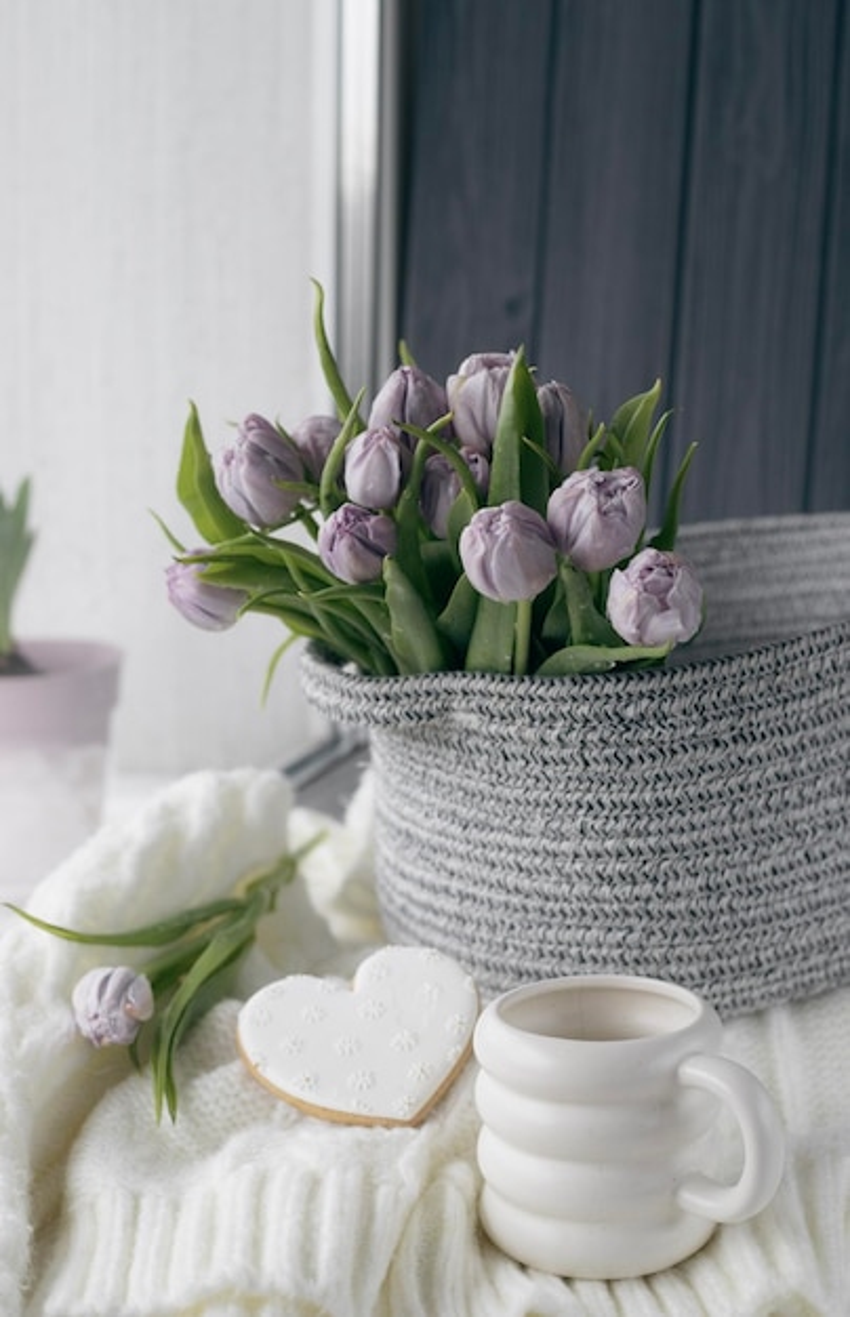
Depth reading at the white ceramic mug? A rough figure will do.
87 cm
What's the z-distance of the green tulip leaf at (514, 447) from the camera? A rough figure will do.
99 cm
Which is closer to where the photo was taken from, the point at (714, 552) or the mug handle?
The mug handle
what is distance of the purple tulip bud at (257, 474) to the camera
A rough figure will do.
100 cm
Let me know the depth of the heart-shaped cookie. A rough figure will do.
98 cm
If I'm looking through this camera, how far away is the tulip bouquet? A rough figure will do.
103 cm
